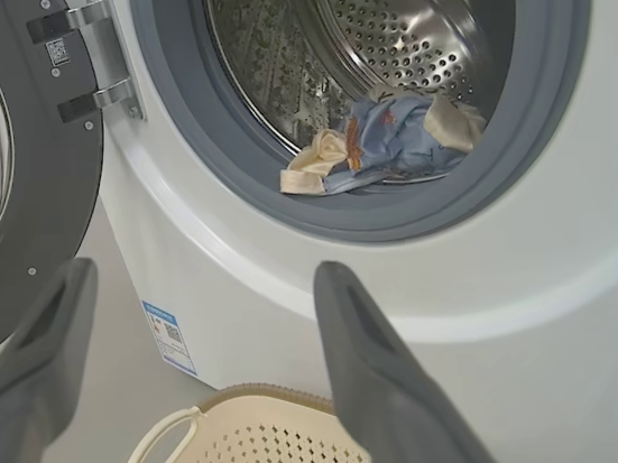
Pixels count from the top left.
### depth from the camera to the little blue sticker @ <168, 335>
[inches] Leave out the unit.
27.9

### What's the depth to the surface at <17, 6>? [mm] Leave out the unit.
412

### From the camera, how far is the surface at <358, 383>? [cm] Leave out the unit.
8.7

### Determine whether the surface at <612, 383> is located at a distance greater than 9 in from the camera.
yep

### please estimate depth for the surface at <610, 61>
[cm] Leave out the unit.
30.0

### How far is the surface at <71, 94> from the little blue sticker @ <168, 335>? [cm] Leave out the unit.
36.0

